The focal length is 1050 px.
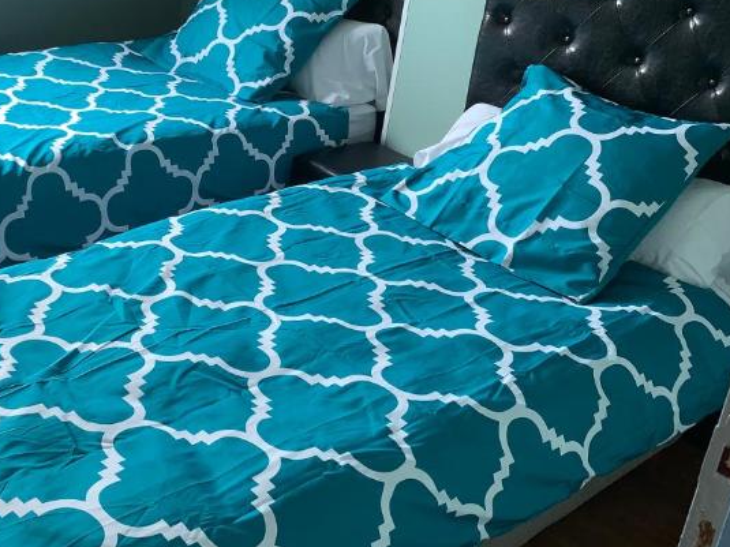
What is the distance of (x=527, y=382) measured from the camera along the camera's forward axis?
2.00 metres

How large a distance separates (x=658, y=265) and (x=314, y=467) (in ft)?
3.77

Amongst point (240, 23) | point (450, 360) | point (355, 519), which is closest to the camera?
point (355, 519)

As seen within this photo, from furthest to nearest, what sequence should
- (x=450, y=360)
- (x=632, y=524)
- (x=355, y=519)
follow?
(x=632, y=524), (x=450, y=360), (x=355, y=519)

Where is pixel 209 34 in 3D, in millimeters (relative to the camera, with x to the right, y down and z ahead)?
(-499, -768, 3324)

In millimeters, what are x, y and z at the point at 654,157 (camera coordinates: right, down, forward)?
(629, -257, 2393)

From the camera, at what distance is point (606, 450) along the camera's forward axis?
207 centimetres

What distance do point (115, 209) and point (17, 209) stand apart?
276mm

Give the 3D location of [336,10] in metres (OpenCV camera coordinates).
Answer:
(-0.09, -0.81, 3.21)

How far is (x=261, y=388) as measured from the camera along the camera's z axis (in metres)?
1.85

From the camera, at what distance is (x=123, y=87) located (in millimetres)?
3122

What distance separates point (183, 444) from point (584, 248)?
1.07 meters

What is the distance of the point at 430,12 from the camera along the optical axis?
3.06 m

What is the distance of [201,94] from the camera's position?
3.16 m

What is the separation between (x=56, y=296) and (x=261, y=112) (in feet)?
3.85

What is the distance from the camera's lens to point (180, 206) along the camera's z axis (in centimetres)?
287

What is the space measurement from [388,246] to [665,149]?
0.64m

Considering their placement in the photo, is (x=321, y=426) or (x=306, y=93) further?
(x=306, y=93)

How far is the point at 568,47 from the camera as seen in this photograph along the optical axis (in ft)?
8.99

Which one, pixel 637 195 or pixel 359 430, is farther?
pixel 637 195

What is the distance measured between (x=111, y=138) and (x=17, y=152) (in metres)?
0.26

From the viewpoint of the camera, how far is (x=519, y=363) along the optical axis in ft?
6.72

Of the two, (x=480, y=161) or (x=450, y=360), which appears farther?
(x=480, y=161)
